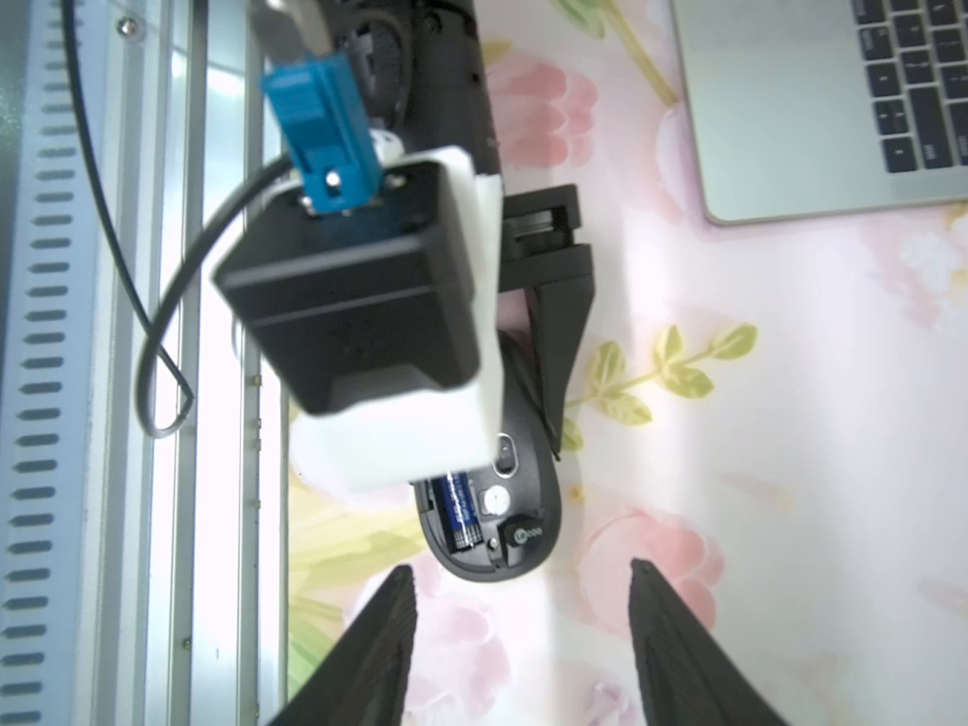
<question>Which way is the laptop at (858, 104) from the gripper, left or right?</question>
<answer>right</answer>
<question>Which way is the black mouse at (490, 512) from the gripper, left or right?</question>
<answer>left</answer>
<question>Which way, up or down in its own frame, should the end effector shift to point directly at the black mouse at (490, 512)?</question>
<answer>down</answer>
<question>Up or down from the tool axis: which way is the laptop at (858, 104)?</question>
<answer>up</answer>
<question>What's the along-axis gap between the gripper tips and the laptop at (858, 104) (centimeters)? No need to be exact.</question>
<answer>18</answer>
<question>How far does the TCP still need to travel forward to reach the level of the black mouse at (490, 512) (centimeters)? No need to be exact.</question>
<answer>6</answer>
